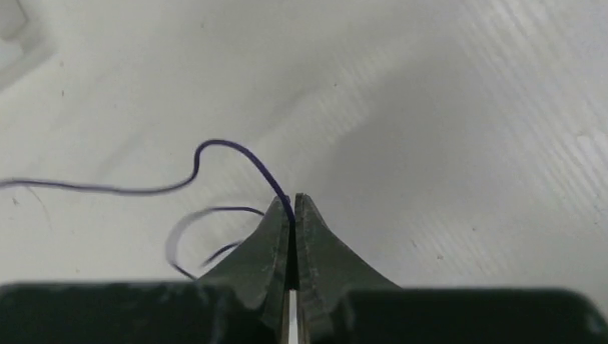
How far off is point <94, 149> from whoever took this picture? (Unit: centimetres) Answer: That's 25.0 cm.
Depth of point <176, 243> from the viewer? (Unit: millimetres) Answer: It's roughly 250 mm from the lens.
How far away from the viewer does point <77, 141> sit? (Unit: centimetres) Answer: Its depth is about 25.2 cm.
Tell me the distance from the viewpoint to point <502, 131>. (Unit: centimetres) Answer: That's 18.9 cm.
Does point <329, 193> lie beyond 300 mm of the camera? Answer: No
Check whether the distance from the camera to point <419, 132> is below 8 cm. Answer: No
